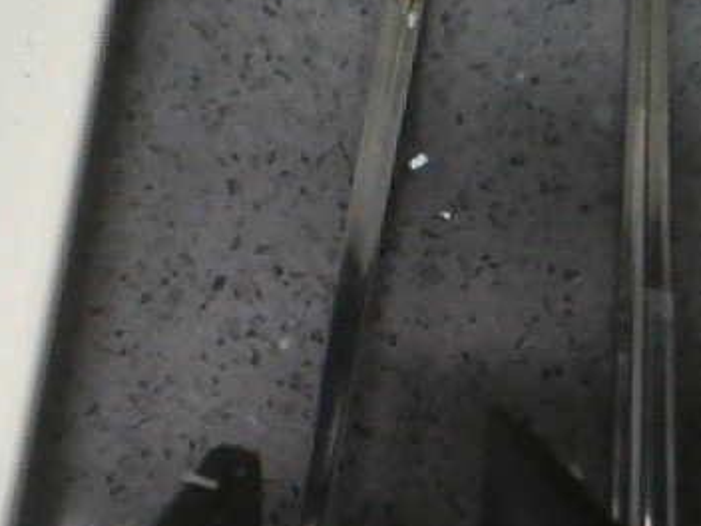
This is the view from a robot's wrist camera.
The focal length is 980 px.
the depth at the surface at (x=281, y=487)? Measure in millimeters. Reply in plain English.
Somewhere near 182mm.
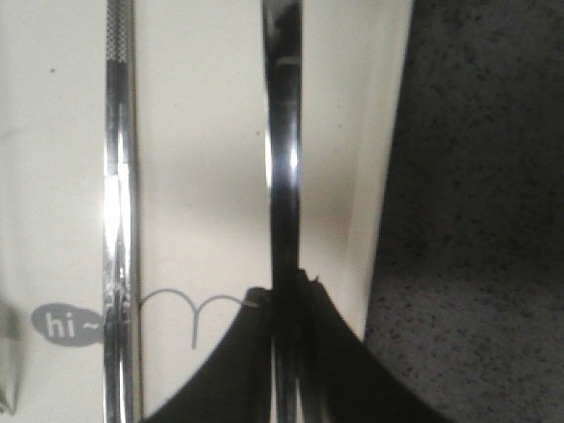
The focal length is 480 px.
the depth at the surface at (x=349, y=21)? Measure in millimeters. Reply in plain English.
Somewhere near 157mm.
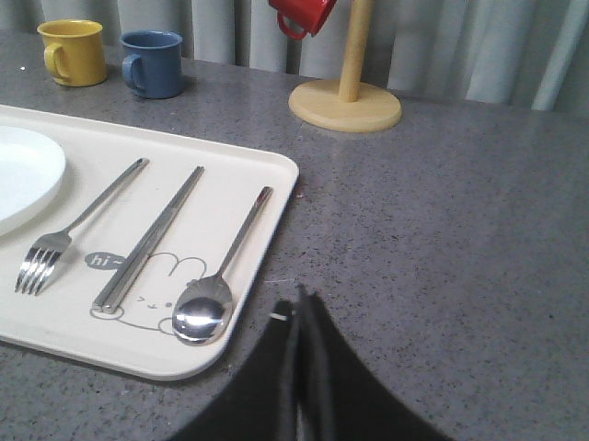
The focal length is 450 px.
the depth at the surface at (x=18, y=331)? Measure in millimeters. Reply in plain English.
Somewhere near 282mm.
